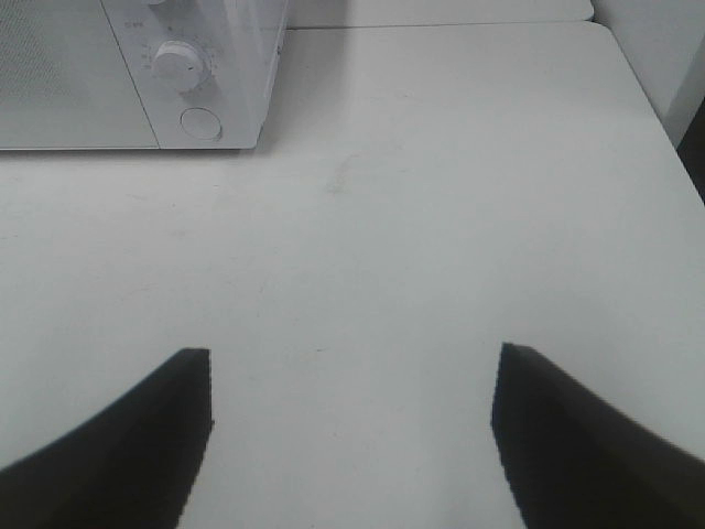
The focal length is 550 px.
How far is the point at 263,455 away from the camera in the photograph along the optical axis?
355 millimetres

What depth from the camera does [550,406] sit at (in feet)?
0.307

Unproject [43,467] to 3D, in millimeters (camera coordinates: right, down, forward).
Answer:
(-41, 29, 73)

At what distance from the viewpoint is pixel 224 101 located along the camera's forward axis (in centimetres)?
48.2

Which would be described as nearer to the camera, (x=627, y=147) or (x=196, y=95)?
(x=196, y=95)

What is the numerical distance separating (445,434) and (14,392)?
0.980ft

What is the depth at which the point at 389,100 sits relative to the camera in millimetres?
588

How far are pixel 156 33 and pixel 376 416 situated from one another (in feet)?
1.094

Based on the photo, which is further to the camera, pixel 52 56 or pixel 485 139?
pixel 485 139

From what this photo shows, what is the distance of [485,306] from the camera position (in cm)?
41.8

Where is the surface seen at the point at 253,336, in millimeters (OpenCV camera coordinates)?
(-74, 70, 410)

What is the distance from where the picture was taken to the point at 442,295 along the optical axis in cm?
42.6

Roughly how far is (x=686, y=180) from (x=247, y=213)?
1.299ft

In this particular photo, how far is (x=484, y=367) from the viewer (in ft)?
1.269

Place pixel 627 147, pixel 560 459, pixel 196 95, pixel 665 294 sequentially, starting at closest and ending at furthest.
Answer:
pixel 560 459, pixel 665 294, pixel 196 95, pixel 627 147

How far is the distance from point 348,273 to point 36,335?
0.788 ft

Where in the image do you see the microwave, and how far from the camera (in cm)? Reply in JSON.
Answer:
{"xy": [221, 56], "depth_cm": 44.9}

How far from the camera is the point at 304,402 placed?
375mm
